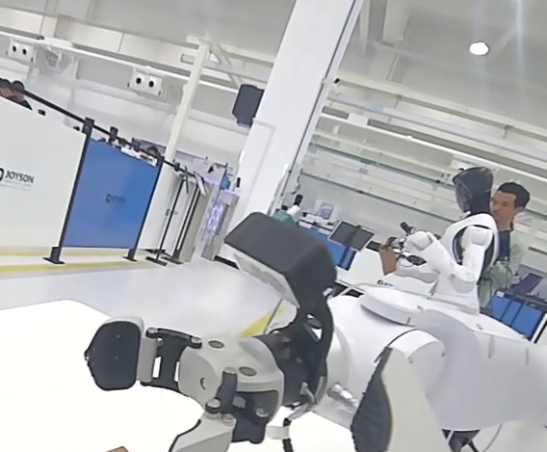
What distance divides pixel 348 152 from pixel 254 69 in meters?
1.695

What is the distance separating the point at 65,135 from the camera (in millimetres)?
3270

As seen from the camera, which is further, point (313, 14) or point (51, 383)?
point (313, 14)

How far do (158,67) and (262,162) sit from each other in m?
1.927

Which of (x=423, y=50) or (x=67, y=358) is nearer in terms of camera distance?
(x=67, y=358)

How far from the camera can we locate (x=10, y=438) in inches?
14.55

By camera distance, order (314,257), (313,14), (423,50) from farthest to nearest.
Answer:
(423,50) → (313,14) → (314,257)

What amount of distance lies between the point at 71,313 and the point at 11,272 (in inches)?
103.06

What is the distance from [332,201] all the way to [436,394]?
6.298 metres

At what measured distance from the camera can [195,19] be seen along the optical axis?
6.492 metres

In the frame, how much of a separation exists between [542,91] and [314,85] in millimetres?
2735

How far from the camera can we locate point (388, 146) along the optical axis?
656.3 cm

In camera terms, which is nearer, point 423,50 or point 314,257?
point 314,257

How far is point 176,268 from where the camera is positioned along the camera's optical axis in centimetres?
565.5

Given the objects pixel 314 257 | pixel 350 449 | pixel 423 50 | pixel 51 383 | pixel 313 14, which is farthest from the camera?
pixel 423 50

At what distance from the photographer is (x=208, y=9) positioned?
6482 millimetres

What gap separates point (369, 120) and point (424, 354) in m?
6.511

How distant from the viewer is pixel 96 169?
12.505ft

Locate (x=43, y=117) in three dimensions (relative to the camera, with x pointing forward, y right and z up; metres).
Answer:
(3.006, -1.497, 0.756)

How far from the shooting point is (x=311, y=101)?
6016mm

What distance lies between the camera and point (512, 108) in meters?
6.612

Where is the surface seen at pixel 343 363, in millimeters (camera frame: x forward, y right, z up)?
(362, 54, -104)

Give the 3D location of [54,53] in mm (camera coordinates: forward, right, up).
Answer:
(6129, -2846, 2322)
